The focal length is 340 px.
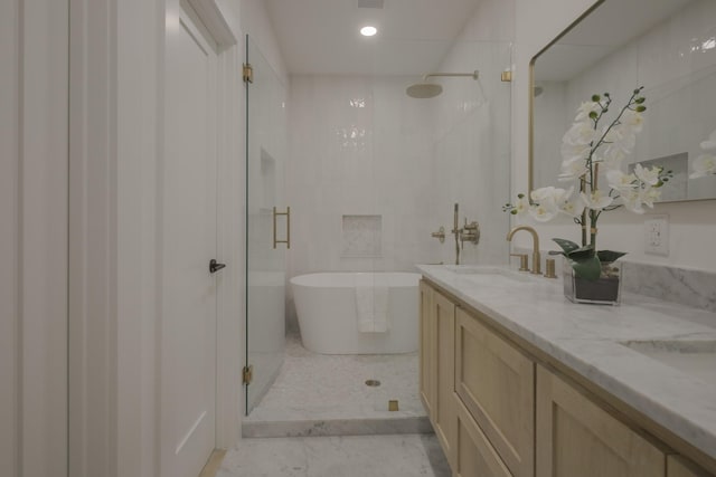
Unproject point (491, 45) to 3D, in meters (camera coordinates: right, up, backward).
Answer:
(0.84, 1.22, -2.14)

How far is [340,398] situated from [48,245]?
1731mm

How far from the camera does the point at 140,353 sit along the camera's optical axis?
0.90 meters

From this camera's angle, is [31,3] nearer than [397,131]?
Yes

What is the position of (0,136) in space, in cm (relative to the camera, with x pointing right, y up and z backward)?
(-66, 19, -63)

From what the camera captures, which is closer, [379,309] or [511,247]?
[511,247]

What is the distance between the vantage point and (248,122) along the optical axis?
1.80 m

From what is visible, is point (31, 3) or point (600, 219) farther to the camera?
point (600, 219)

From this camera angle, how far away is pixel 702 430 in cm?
35

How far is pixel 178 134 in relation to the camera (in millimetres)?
1259

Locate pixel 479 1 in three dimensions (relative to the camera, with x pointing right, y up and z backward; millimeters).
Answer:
(843, 1648, -2365)

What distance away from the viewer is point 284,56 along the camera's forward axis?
3.11 meters

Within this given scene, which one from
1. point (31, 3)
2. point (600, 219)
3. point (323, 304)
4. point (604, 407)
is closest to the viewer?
point (604, 407)

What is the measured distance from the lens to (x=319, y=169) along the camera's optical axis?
3.48 meters

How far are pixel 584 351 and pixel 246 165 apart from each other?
163 centimetres

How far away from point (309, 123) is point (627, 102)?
9.20ft

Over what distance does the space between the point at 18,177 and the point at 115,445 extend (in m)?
0.64

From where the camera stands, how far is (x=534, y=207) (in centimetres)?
113

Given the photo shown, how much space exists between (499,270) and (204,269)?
4.65 ft

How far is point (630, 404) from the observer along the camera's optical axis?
455mm

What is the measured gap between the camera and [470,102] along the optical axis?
2273 mm

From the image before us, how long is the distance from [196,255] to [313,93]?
2578mm

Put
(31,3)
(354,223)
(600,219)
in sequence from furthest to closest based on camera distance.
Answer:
(354,223), (600,219), (31,3)
